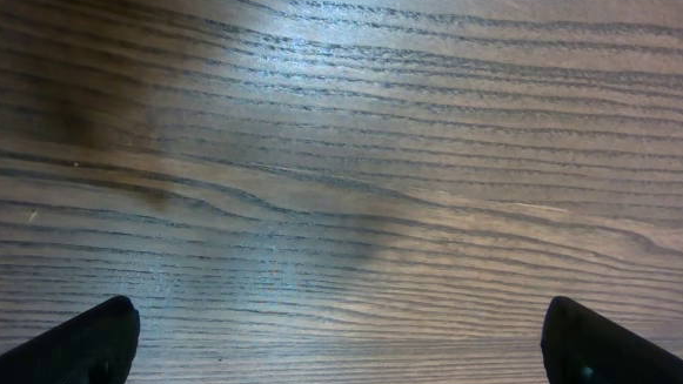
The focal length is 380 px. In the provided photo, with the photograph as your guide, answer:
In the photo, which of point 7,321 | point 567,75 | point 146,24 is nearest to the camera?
point 146,24

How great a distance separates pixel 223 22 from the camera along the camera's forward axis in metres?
0.10

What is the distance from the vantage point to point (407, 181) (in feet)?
0.47

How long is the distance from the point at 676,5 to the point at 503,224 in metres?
0.10

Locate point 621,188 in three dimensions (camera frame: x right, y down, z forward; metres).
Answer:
(0.129, -0.002, 0.178)

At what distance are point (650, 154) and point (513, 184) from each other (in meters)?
0.07

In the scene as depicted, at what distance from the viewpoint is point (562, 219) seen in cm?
17.4

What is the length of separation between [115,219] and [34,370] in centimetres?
6.1

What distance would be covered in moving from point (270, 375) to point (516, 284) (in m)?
0.12

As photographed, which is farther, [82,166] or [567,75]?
[567,75]

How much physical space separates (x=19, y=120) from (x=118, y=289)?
59 millimetres

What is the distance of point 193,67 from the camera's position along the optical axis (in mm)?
106

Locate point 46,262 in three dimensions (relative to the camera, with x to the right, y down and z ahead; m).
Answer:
(-0.091, 0.022, 0.115)

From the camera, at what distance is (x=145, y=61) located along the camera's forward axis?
0.333 feet

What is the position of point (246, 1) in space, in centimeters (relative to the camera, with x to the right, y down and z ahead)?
(-2.6, -5.2, 10.3)

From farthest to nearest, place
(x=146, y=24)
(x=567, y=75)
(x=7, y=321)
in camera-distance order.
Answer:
1. (x=567, y=75)
2. (x=7, y=321)
3. (x=146, y=24)

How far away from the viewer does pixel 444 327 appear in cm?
18.1

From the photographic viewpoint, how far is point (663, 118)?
6.58 inches

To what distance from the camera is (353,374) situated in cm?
17.5

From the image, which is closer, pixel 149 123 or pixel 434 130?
pixel 149 123

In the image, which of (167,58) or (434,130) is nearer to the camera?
(167,58)

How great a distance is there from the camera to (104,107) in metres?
0.10
